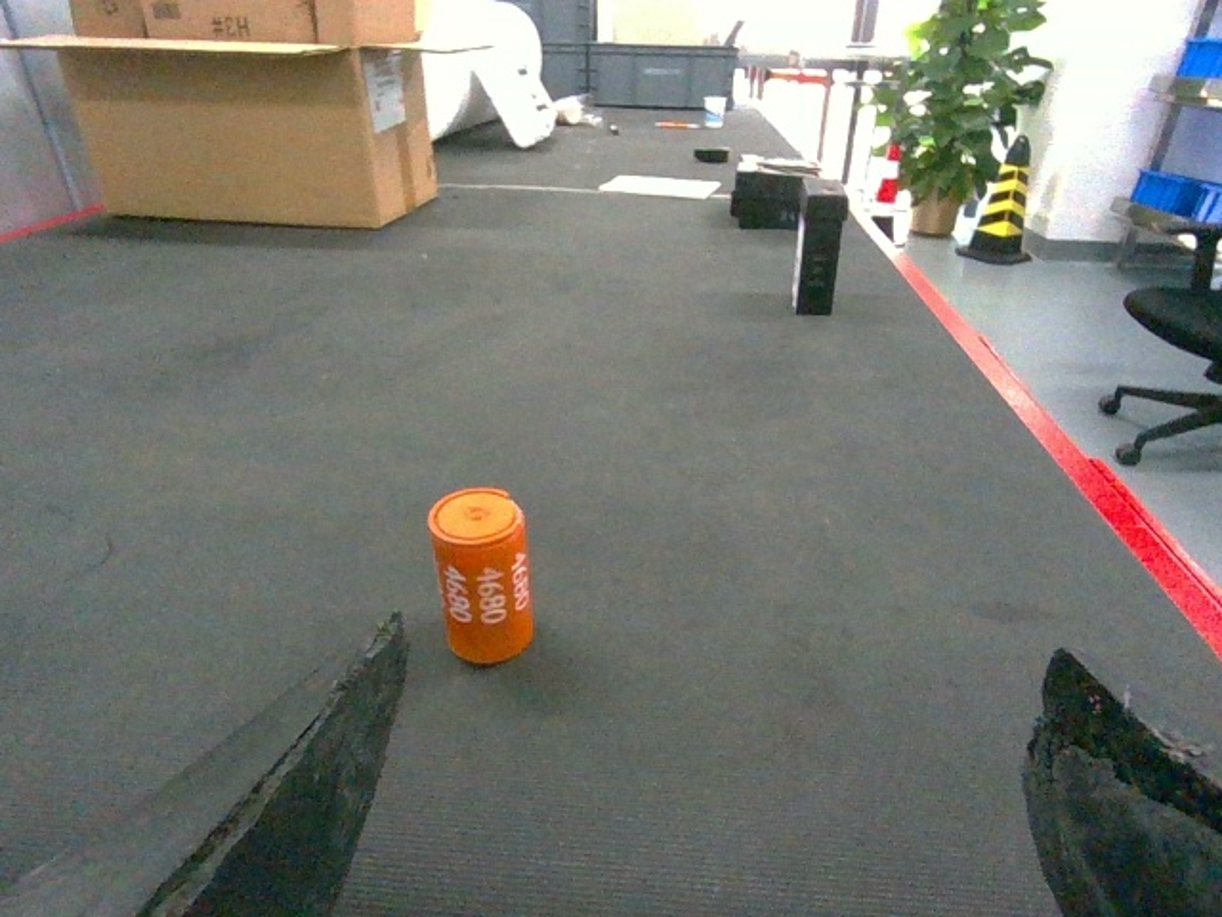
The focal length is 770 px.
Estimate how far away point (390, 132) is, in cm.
117.0
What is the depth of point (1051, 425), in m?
0.650
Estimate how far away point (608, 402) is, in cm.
67.0
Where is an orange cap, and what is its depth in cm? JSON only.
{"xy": [480, 575], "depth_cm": 36.1}
